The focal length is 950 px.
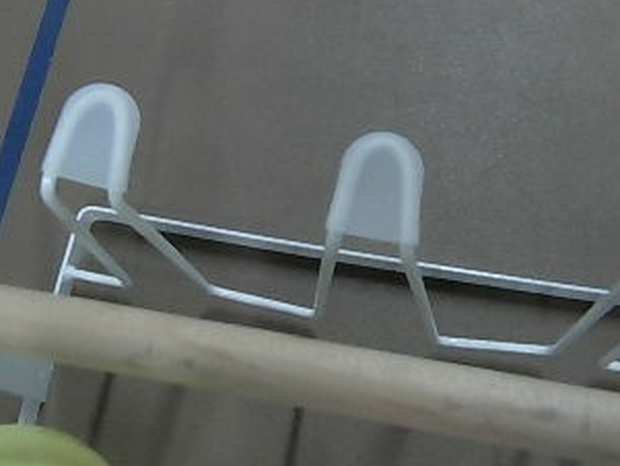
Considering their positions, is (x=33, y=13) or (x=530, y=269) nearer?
(x=530, y=269)

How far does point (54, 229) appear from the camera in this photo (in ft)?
1.255

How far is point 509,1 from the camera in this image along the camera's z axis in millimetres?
399

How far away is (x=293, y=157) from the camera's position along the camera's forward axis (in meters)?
0.385

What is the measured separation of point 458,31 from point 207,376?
0.819 ft

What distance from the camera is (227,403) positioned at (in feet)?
1.177

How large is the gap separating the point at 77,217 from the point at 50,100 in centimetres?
5.8

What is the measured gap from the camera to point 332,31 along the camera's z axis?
40.0 centimetres

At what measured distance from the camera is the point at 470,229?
373 mm

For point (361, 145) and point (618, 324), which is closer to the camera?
point (361, 145)

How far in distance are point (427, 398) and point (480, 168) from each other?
0.208m

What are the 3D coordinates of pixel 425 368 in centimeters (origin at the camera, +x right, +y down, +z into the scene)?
(2.2, 2.6, 18.7)

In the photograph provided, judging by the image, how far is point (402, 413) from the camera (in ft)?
0.610

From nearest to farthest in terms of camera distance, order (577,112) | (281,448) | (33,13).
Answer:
1. (281,448)
2. (577,112)
3. (33,13)

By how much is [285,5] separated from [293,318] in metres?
0.136

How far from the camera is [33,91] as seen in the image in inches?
15.77

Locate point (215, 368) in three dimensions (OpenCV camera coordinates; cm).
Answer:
(-1.9, 2.6, 18.8)

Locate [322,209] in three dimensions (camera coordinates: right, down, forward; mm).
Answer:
(5, -9, 378)

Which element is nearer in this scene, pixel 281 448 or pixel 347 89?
pixel 281 448

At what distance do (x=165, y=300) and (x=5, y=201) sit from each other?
80 millimetres

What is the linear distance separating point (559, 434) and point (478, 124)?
0.219m

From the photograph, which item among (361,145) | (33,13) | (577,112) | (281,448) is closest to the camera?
(361,145)

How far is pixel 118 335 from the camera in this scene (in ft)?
0.626
